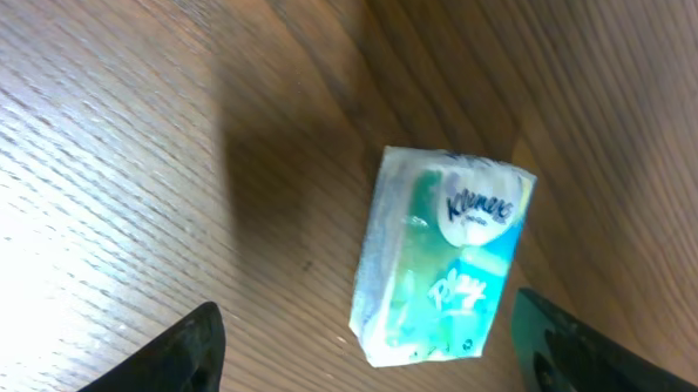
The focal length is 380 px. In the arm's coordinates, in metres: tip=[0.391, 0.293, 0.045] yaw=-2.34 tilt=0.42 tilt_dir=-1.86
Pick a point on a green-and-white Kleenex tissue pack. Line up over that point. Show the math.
Green-and-white Kleenex tissue pack: at (451, 197)
Spot straight below the gripper: (308, 253)
Gap right in the picture ~ 0.034 m
Gap up in the picture ~ 0.028 m
Picture right, in the arm's axes = (cos(yaw), sin(yaw)) = (cos(-2.34), sin(-2.34)) = (-0.696, -0.718)
Picture up, in the arm's axes = (-sin(yaw), cos(yaw)) = (0.718, -0.696)
Move = gap right * picture right + gap up * picture up = 0.034 * (-0.696, -0.718) + 0.028 * (0.718, -0.696) = (-0.004, -0.044) m
Goal = tip + move = (0.391, 0.293) + (-0.004, -0.044) = (0.387, 0.249) m
Distance to move = sqrt((-0.004)**2 + (-0.044)**2) = 0.044 m
Lined up before the move (within 0.02 m)? 0.044 >= 0.02, so no
